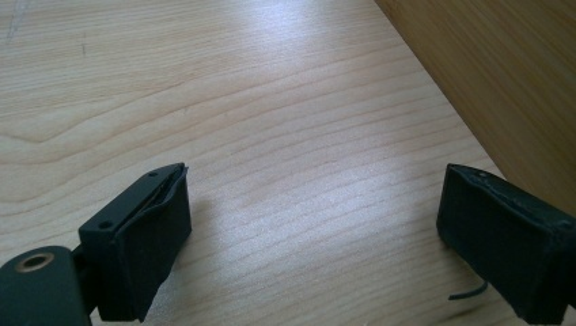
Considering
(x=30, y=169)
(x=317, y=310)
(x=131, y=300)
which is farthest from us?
(x=30, y=169)

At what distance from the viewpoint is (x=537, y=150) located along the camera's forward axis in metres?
0.095

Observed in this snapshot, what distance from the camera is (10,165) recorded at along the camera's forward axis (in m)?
0.113

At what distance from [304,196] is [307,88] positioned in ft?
0.163

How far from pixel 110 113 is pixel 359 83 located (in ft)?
0.353

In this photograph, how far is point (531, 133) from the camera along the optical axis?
0.312 feet

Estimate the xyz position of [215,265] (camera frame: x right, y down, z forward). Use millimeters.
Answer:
(-24, 34, 96)

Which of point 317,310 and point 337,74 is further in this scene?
point 337,74

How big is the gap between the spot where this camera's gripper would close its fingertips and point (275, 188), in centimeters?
1.5

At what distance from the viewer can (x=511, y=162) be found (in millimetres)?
105

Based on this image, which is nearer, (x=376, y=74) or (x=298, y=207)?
(x=298, y=207)

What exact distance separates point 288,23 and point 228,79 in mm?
46

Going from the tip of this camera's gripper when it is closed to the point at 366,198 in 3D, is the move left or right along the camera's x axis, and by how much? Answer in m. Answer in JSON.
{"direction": "right", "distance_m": 0.019}

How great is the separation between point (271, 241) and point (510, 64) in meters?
0.098

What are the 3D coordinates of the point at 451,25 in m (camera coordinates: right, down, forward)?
(0.063, -0.054, 0.113)

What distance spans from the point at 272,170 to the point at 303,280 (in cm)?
4.0

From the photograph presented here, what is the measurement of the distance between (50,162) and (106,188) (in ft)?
0.088

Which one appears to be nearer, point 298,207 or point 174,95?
point 298,207

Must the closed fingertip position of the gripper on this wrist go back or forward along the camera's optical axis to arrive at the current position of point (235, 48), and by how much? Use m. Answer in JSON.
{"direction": "forward", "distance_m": 0.027}

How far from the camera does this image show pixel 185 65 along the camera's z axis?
0.446ft

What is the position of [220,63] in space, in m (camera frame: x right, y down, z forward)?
(-0.031, -0.046, 0.136)

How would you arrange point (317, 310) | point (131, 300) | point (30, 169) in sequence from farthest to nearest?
1. point (30, 169)
2. point (317, 310)
3. point (131, 300)

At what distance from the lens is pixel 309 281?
9.4 cm

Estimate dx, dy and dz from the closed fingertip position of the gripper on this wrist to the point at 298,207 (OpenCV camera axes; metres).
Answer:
(-0.006, 0.008, -0.008)

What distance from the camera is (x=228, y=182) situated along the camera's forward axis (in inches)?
4.31

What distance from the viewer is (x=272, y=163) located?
113 millimetres

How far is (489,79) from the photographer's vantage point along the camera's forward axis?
104mm
